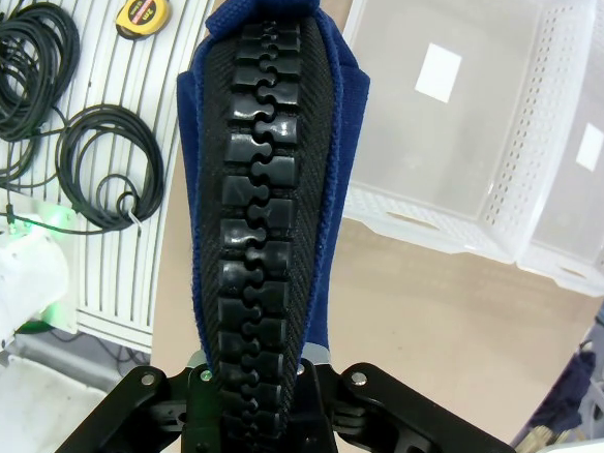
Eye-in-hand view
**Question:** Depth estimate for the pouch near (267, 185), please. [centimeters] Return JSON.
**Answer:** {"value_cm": 6.4}

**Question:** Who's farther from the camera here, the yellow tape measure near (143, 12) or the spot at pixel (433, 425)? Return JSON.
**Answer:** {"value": "yellow tape measure near (143, 12)"}

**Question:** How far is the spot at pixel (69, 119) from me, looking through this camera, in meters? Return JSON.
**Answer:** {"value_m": 0.378}

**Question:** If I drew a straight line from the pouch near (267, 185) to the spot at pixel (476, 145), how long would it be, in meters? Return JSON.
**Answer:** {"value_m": 0.337}

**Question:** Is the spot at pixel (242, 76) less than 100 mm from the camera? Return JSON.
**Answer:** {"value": true}

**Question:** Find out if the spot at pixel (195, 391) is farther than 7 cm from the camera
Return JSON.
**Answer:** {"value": true}

